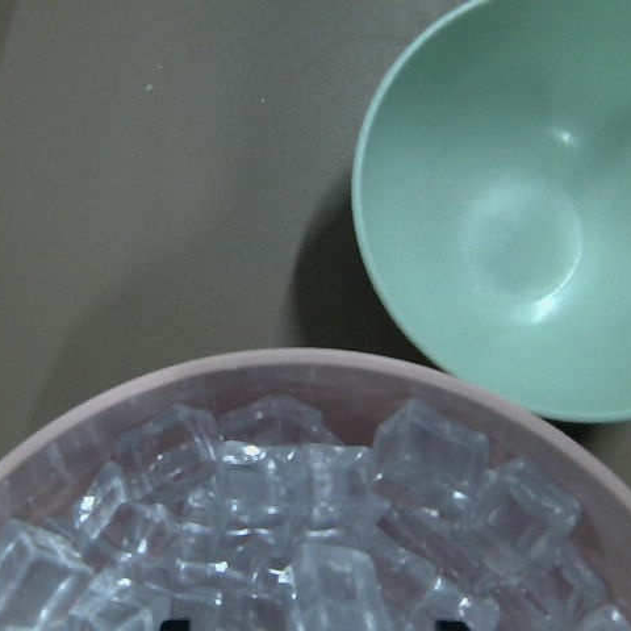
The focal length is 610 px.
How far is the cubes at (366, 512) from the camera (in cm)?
15.1
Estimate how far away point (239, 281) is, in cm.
23.8
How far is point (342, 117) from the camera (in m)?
0.244
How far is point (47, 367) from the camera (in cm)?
23.6
